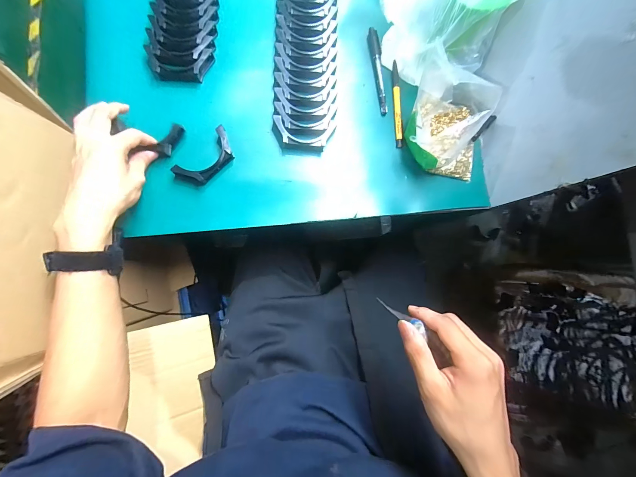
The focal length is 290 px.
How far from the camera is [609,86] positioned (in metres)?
0.278

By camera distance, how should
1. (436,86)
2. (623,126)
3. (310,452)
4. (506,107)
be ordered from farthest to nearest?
1. (436,86)
2. (506,107)
3. (310,452)
4. (623,126)

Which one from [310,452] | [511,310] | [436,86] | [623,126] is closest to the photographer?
[623,126]

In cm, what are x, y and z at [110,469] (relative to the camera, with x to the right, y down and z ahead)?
(-17.7, 19.7, 24.7)

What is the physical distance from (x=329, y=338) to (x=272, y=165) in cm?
29.4

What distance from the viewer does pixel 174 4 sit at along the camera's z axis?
1.377 feet

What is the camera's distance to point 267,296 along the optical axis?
1.613ft

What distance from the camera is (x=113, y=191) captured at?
32.6 cm

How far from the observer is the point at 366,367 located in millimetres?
444

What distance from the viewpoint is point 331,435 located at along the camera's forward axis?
0.367 metres

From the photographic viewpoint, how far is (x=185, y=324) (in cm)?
48.9

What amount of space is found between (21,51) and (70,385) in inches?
65.33

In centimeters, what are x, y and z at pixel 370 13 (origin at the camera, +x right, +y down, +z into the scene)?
(8.3, -35.5, 45.4)

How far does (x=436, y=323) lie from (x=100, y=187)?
15.02 inches

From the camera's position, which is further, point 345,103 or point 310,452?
point 345,103

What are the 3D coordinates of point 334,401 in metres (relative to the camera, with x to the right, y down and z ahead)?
(0.022, 0.227, 0.400)

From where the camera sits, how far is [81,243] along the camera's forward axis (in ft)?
1.010

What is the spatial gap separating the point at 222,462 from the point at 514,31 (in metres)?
0.627

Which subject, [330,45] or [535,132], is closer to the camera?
[535,132]

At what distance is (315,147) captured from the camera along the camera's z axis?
16.44 inches

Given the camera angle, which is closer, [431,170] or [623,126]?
[623,126]

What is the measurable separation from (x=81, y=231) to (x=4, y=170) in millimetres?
129

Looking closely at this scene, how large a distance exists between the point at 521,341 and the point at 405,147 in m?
0.890
